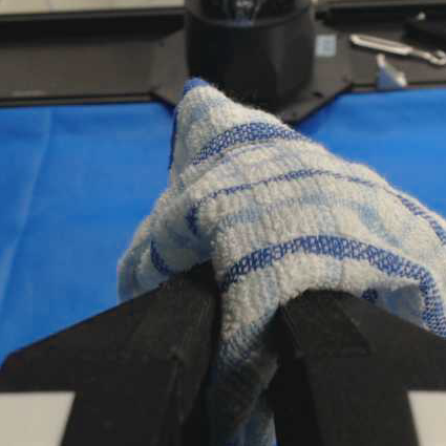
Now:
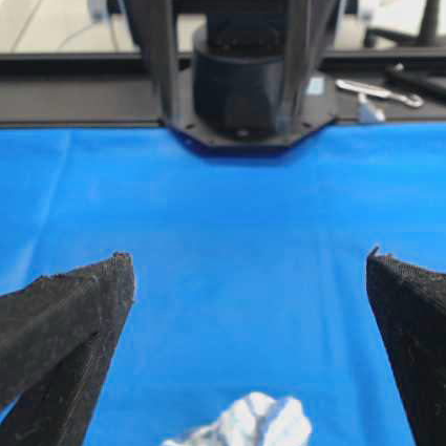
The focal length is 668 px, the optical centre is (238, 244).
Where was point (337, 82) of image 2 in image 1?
[351, 38]
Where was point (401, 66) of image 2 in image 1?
[423, 16]
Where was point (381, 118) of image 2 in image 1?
[402, 83]
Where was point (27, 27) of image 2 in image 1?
out of view
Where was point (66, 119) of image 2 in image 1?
[48, 93]
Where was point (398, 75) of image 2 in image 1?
[420, 26]
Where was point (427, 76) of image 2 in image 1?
out of view
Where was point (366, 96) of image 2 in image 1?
[385, 55]
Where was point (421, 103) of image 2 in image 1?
out of view
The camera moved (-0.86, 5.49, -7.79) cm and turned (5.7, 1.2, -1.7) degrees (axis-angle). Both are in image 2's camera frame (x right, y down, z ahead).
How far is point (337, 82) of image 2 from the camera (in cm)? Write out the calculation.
In image 1: (351, 38)
Lens distortion: small
Corrected for the turn = (351, 38) rotated by (-5.7, -1.2, 1.7) degrees = (339, 112)
Disparity in y = 112 - 82 = 30 px
Pixels from centre = 112 - 244 = -132 px
Depth = (focal length * move down - pixels from centre * move ahead) / disparity = (668 * 5.49 - (-132) * (-7.79)) / 30 = (3667.32 - 1028.28) / 30 = 2639.04 / 30 = 88.0 cm
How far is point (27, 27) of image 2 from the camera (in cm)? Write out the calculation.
In image 1: out of view, so can't triangulate
Estimated depth: about 115.1 cm
